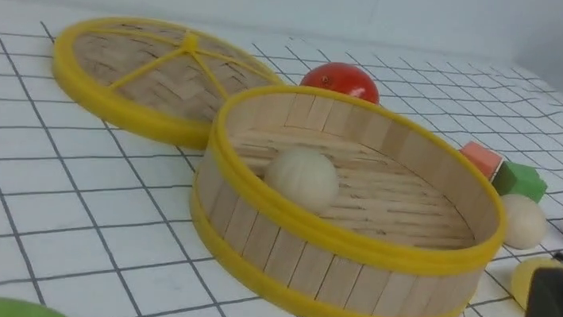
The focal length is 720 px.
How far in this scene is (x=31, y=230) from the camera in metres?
0.431

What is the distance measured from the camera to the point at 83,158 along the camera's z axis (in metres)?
0.514

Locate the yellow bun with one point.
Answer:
(526, 282)

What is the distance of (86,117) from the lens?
563 millimetres

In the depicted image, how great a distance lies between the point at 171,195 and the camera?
0.510 m

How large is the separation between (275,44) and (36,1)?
27.2 cm

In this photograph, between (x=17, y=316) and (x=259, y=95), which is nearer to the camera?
(x=17, y=316)

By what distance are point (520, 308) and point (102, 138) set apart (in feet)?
1.108

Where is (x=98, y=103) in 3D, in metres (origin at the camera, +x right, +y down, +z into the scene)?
(-0.144, -0.043, 0.565)

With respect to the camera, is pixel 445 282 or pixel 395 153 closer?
pixel 445 282

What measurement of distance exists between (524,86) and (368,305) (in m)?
0.735

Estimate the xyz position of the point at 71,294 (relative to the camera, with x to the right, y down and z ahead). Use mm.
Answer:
(-115, 74, 398)

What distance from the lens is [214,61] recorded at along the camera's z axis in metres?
0.657

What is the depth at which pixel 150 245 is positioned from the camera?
456 millimetres

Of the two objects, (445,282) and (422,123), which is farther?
(422,123)

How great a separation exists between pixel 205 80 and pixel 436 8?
500 millimetres

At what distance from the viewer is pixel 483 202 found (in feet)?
1.734

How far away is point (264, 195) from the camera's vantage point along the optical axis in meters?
0.431
